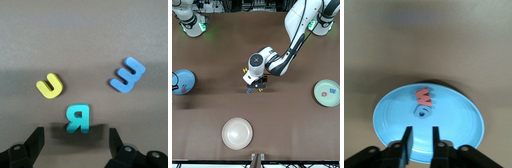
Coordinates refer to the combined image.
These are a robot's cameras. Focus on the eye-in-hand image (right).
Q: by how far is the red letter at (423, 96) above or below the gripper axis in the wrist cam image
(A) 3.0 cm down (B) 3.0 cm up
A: B
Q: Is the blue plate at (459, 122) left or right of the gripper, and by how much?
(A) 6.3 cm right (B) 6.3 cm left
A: A
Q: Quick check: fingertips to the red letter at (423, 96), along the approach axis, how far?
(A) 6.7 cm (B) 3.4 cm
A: A
